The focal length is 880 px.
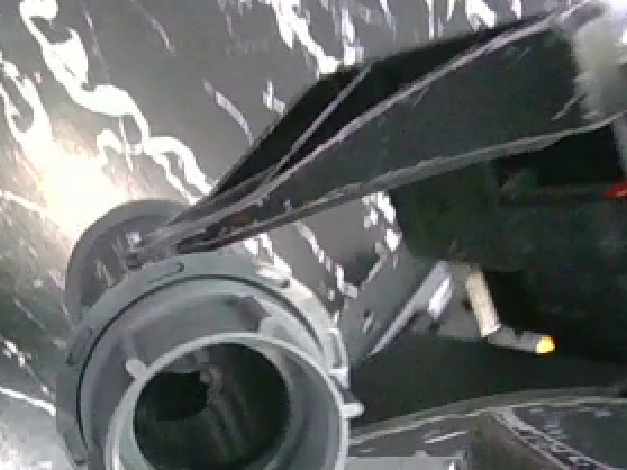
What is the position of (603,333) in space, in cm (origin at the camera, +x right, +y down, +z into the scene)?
(6.6, 2.3, 20.7)

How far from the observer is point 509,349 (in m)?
0.233

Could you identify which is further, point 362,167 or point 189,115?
point 189,115

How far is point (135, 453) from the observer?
18.5cm

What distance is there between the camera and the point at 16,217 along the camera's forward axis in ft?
1.290

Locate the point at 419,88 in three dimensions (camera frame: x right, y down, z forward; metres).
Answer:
(0.021, -0.030, 0.188)

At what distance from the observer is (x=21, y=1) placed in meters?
0.416

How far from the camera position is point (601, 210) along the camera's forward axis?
0.192m

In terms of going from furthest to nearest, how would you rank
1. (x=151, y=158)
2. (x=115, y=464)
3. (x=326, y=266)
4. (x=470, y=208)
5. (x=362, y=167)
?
(x=326, y=266) > (x=151, y=158) > (x=470, y=208) > (x=362, y=167) > (x=115, y=464)

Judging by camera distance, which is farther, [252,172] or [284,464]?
[252,172]

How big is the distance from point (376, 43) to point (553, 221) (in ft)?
1.238

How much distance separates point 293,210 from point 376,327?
331 mm

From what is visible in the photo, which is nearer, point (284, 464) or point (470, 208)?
point (284, 464)

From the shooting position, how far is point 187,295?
187mm

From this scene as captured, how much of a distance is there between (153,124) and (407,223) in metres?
0.228

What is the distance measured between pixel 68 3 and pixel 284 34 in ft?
0.441

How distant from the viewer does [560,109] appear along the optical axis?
0.171 metres

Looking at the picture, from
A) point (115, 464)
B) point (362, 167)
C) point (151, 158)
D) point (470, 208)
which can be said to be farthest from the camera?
point (151, 158)

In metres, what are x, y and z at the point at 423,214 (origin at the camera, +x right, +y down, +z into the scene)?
(0.030, -0.005, 0.249)

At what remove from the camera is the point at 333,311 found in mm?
504

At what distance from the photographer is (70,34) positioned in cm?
42.9

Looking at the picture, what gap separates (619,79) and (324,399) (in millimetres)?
85
